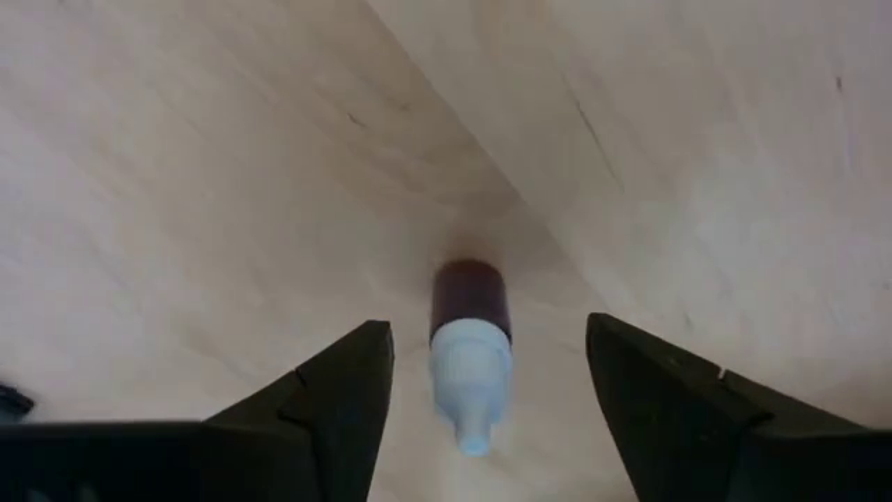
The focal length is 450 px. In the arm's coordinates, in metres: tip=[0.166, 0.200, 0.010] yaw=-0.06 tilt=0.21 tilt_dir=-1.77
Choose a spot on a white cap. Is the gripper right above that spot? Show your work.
White cap: at (468, 346)
Where the gripper would land: (491, 329)
Error right in the picture ≈ -0.005 m
Error up in the picture ≈ 0.007 m (measured in the arm's xy plane; from this camera angle, the point appears below the landing spot)
Picture right, in the arm's axes = (cos(yaw), sin(yaw)) = (cos(-0.06), sin(-0.06)) = (0.998, -0.060)
Picture up, in the arm's axes = (-sin(yaw), cos(yaw)) = (0.060, 0.998)
Move = error right × picture right + error up × picture up = -0.005 × (0.998, -0.060) + 0.007 × (0.060, 0.998) = (-0.005, 0.007) m
New position = tip + move = (0.166, 0.200) + (-0.005, 0.007) = (0.161, 0.207) m
Distance to move = √((-0.005)² + 0.007²) = 0.009 m
Lined up (within 0.02 m)? 0.009 < 0.02, so yes
